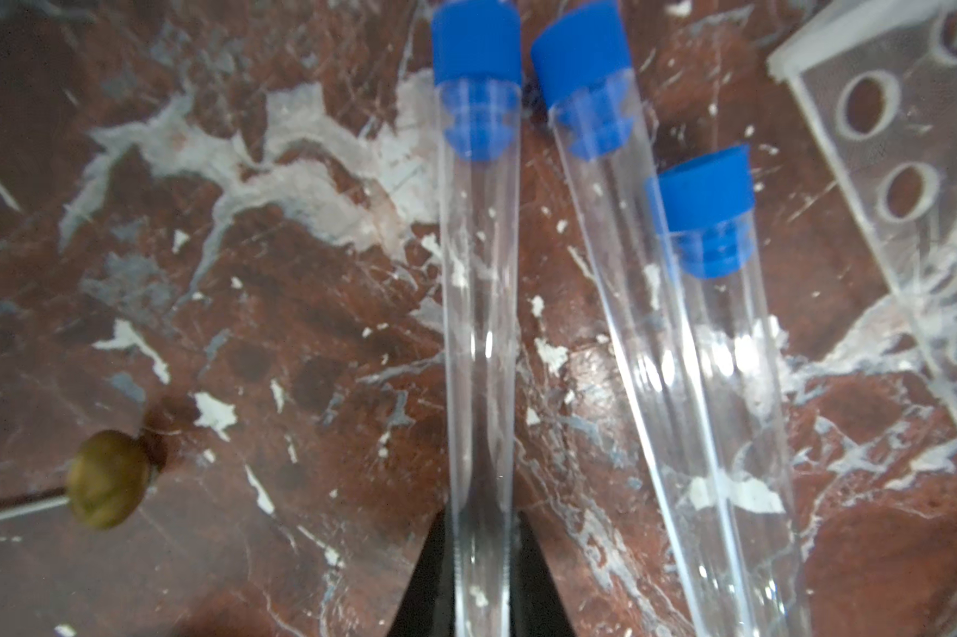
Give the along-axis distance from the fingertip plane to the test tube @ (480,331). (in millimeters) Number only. 11
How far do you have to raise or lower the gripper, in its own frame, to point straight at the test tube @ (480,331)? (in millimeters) 50 up
